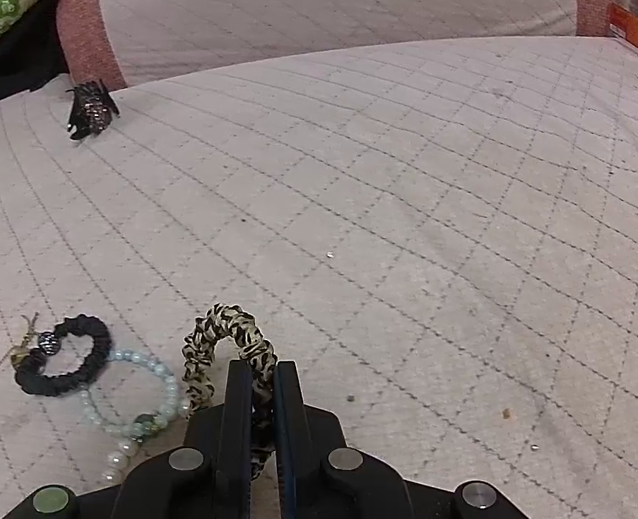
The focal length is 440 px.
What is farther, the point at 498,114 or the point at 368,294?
the point at 498,114

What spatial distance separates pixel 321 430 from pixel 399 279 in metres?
0.150

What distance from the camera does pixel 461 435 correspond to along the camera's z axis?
0.550 feet

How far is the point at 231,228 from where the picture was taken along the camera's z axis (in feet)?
0.880

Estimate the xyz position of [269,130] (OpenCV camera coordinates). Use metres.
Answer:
(-0.038, -0.105, 0.340)

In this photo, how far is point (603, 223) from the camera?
235 mm

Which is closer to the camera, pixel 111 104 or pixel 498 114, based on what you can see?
pixel 498 114

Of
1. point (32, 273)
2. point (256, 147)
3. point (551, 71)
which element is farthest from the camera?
point (551, 71)

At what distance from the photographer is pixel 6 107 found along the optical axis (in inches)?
18.80

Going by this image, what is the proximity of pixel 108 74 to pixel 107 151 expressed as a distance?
0.694 feet

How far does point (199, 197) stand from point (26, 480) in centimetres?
21.2

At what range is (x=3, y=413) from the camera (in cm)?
18.4

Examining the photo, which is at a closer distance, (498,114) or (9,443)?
(9,443)

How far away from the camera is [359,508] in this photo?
0.063 meters

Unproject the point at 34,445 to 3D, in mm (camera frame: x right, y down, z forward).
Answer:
(-142, 97, 173)

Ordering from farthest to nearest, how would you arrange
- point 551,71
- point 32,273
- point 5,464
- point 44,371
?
point 551,71, point 32,273, point 44,371, point 5,464

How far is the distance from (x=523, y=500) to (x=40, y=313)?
283 millimetres

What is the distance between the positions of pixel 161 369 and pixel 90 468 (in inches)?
2.44

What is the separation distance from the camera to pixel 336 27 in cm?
47.3

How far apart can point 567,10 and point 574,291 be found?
1.539ft

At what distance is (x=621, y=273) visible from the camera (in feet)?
0.687

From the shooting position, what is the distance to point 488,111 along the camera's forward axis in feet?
1.087

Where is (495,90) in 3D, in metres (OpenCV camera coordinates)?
(0.167, -0.153, 0.356)
